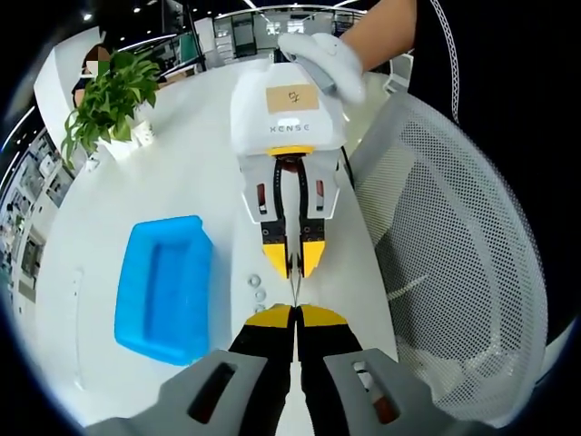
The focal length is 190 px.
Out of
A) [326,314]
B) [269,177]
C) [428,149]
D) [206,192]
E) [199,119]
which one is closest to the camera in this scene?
[326,314]

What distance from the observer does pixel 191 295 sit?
162mm

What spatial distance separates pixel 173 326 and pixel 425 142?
1.298 ft

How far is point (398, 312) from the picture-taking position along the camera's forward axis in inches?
7.87

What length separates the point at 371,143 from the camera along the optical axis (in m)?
0.272

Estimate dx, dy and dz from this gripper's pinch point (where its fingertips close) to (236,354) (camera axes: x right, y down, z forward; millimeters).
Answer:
(-24, -9, -61)

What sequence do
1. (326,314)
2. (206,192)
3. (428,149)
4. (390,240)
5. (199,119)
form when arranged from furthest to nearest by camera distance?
(199,119)
(206,192)
(390,240)
(428,149)
(326,314)

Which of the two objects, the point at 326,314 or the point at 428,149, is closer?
the point at 326,314

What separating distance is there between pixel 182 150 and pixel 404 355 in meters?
0.563

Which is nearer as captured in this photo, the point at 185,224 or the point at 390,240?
the point at 185,224

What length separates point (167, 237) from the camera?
0.226 m

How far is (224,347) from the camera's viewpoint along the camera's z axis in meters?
0.168

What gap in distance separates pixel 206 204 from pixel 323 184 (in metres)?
0.201

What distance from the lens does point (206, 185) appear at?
30.4cm

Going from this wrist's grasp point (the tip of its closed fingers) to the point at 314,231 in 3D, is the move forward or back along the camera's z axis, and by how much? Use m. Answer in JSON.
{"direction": "forward", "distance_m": 0.056}

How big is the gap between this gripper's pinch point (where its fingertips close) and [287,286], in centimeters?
9.5

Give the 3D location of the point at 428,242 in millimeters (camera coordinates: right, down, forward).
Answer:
(161, 28, 188)

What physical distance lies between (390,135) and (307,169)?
178 millimetres

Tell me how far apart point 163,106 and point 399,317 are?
1114mm

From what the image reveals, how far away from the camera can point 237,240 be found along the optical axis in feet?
0.801

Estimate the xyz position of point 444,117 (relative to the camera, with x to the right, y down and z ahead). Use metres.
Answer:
(0.179, -0.121, 0.151)

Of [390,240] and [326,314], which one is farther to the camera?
[390,240]

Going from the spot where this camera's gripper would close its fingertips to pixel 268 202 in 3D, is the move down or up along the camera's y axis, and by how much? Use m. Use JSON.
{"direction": "up", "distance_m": 0.073}

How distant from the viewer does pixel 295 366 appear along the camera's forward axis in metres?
0.157

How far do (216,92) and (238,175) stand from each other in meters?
0.595

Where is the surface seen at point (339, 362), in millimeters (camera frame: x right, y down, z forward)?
(15, 48, 50)

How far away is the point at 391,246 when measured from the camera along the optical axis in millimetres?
241
